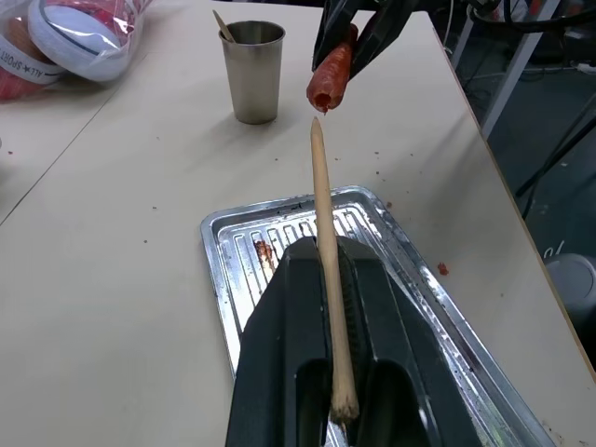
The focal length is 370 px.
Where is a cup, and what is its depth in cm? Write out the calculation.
Location: (253, 71)
Endpoints: (240, 121), (250, 20)
Apparent size = √((250 − 240)² + (121 − 20)²) = 101 px
Physical size ≈ 9.7 cm
Distance = focal length × physical size ÷ apparent size = 370 × 9.7 ÷ 101 = 35.5 cm
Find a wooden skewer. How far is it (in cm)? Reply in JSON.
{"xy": [327, 271], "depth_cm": 7.9}
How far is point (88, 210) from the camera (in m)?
0.286
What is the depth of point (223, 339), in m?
0.213
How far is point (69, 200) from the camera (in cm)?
29.5
